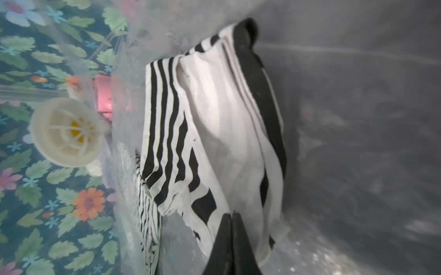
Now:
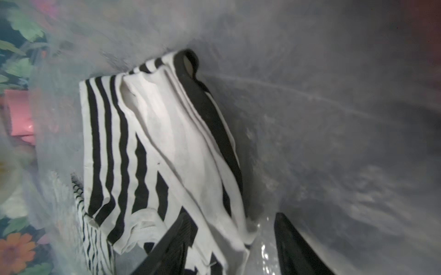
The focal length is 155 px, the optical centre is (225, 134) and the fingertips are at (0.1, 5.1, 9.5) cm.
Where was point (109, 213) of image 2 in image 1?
[157, 179]
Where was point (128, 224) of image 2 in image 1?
[171, 191]
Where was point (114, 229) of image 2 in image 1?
[159, 193]
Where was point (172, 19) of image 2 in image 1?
out of view
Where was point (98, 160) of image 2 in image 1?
[153, 133]
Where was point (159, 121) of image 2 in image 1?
[208, 101]
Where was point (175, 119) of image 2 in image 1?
[223, 99]
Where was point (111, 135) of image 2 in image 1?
[165, 112]
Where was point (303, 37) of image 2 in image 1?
out of view
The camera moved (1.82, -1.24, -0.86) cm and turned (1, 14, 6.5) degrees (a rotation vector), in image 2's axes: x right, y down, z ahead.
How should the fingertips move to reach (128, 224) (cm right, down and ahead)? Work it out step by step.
Same point in image 1: (171, 191)
Lens distortion: small, but non-square pixels can throw off triangulation
Depth by eye: about 17.7 cm
Right of the camera: about -11.2 cm
Down from the camera: about 9.7 cm
From the fingertips = (right, down, depth) - fingertips = (-11.2, 9.7, 17.7) - (0.1, 5.1, 9.5) = (-11.3, 4.6, 8.2) cm
Between the fingers? no
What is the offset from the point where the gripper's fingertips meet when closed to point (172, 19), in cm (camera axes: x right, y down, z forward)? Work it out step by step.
Same point in image 1: out of view, so can't triangulate
Depth by eye: about 13.5 cm
Right of the camera: about -4.7 cm
Down from the camera: about -9.4 cm
From the fingertips = (right, down, depth) - fingertips = (-4.7, -9.4, 13.5) - (0.1, 5.1, 9.5) = (-4.8, -14.5, 4.0) cm
Between the fingers? no
